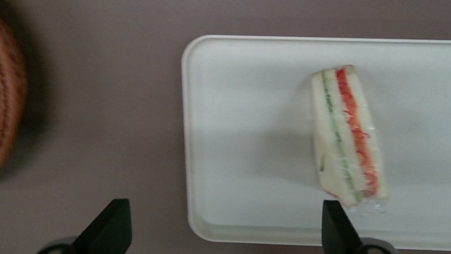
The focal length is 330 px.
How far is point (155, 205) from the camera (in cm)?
42.7
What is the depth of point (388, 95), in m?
0.372
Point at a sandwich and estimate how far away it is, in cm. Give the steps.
Location: (349, 137)
Endpoints: (326, 70), (359, 202)
Span in pixels = √((359 − 326)² + (202 − 70)²) = 136 px
Actual span ≈ 14.4 cm
Depth = focal length × actual span / span in pixels = 330 × 14.4 / 136 = 34.9 cm
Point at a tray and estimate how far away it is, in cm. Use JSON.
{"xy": [251, 144], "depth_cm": 39.7}
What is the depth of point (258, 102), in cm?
38.2
